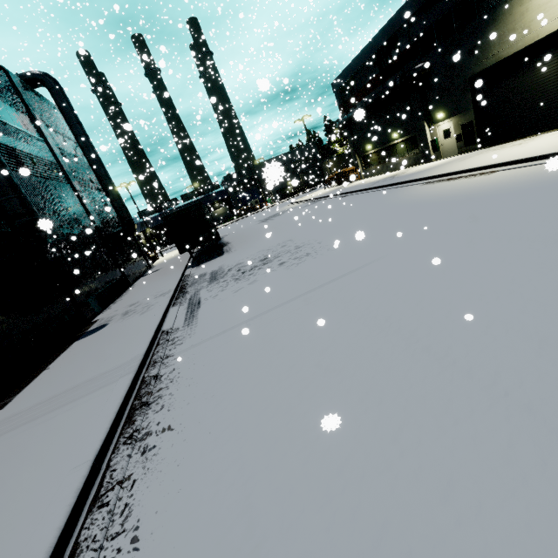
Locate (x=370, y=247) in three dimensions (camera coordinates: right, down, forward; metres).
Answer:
(2.95, -1.02, 8.96)

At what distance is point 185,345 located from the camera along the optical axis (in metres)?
7.19

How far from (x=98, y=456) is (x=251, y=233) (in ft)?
76.2

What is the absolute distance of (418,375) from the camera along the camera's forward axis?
11.4 feet

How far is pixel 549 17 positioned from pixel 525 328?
19389 mm

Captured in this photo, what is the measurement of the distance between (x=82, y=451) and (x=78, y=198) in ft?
66.9

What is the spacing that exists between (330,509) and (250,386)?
2.30 m

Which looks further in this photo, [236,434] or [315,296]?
[315,296]

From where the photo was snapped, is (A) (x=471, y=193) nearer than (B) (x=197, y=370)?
No

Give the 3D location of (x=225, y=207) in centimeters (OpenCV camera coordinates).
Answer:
(-1461, -1936, 7600)

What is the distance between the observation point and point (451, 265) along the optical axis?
5.81 m

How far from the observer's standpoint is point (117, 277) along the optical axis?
19844mm

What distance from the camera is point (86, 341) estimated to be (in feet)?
34.3

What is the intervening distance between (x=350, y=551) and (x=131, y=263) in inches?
1014

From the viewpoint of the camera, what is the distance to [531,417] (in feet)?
8.43

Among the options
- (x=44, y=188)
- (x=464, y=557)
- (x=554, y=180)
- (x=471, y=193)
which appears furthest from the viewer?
(x=44, y=188)

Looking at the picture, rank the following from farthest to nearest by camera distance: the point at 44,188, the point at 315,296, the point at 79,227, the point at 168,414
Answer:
the point at 79,227, the point at 44,188, the point at 315,296, the point at 168,414

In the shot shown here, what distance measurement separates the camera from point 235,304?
8695 mm

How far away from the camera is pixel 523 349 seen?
3.27 metres

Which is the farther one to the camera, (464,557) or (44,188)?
(44,188)

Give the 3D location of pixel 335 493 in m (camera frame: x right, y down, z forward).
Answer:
(0.52, 2.00, 2.59)

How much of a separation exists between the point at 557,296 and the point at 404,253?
3.70m

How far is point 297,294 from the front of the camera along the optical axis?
757 centimetres
